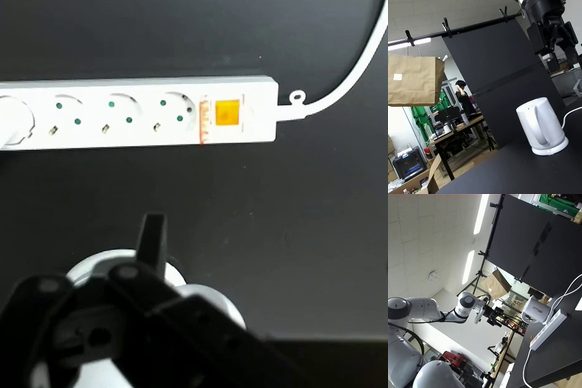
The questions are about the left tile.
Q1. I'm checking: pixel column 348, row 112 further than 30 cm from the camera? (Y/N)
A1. Y

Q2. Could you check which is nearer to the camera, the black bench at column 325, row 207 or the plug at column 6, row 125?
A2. The plug

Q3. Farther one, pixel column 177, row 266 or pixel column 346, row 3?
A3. Pixel column 177, row 266

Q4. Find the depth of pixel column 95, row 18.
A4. About 36.7 cm

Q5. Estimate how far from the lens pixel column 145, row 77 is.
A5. About 38.8 cm

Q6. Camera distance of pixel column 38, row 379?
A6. About 8.4 cm

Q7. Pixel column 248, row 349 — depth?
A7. About 8.4 cm

